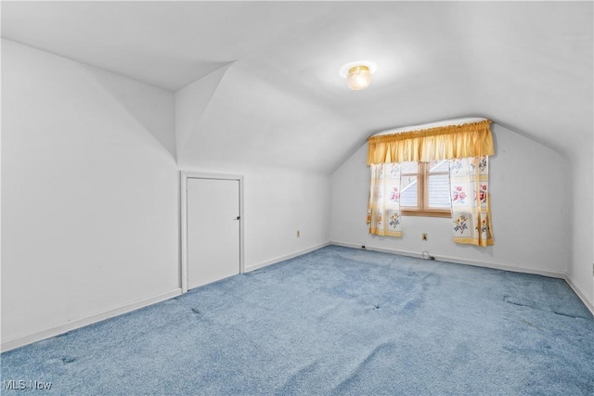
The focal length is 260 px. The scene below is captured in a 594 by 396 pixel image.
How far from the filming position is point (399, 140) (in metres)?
4.55

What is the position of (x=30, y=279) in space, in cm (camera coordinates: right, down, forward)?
(-209, 64, 202)

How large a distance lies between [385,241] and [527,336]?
2.80 metres

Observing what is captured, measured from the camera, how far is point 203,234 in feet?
10.6

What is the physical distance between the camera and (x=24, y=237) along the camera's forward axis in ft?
6.53

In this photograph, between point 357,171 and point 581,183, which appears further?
point 357,171

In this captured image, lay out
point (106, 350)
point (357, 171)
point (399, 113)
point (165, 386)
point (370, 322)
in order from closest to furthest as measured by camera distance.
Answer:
point (165, 386) → point (106, 350) → point (370, 322) → point (399, 113) → point (357, 171)

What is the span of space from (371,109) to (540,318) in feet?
9.35

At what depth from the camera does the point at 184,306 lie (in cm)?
265

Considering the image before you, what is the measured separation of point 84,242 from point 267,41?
231 centimetres

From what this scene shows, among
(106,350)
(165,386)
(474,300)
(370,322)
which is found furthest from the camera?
(474,300)

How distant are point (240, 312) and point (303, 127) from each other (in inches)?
98.2

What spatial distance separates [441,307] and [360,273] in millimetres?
1237

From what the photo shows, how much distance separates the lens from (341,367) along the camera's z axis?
1733 mm

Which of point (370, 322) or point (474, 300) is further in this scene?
point (474, 300)

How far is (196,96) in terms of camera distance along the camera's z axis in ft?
8.86

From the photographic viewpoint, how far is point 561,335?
210 cm

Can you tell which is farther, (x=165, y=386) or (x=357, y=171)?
(x=357, y=171)

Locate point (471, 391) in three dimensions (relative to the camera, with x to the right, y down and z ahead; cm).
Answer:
(103, 114, 152)

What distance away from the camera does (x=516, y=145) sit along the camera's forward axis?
3.71 metres

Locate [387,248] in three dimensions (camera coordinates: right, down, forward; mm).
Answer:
(1702, 943, 4852)

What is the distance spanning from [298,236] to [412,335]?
113 inches

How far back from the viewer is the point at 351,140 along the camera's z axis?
467cm
